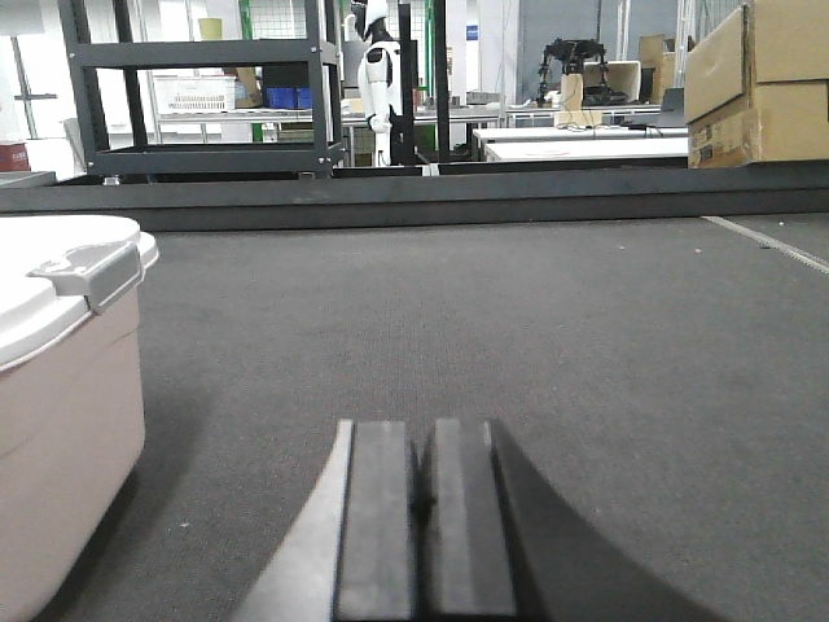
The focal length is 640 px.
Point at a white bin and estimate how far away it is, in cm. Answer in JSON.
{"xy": [70, 375], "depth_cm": 29.5}
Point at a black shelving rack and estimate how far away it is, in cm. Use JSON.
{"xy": [87, 55], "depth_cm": 164.4}
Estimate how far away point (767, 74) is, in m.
0.99
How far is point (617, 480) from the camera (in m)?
0.38
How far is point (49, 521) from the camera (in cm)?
28.4
